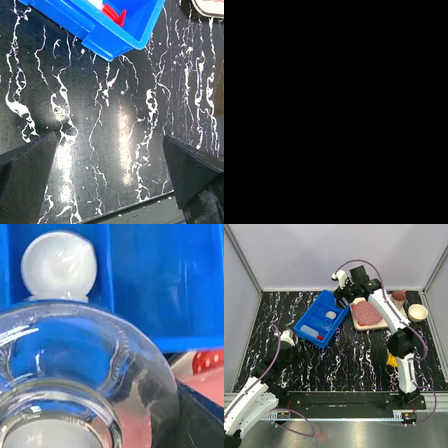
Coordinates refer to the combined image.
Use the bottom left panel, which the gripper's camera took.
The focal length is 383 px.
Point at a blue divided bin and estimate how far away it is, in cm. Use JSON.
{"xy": [165, 224], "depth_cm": 36.5}
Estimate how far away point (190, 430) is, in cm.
10.7
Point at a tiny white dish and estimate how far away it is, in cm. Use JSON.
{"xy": [58, 265], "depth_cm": 34.0}
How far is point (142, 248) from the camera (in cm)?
36.4
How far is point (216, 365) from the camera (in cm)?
36.2
